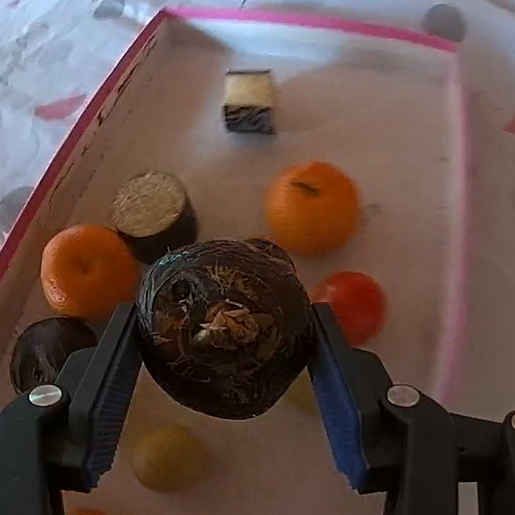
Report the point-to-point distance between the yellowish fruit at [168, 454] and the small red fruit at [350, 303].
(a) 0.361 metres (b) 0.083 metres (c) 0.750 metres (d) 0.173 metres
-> b
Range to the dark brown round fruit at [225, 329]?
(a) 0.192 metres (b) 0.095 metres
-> b
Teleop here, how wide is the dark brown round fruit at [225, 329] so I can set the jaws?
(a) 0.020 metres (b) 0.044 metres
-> b
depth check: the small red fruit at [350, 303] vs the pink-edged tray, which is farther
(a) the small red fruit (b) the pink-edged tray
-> b
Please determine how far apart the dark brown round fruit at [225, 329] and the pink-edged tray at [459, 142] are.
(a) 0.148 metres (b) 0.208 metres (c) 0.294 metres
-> a
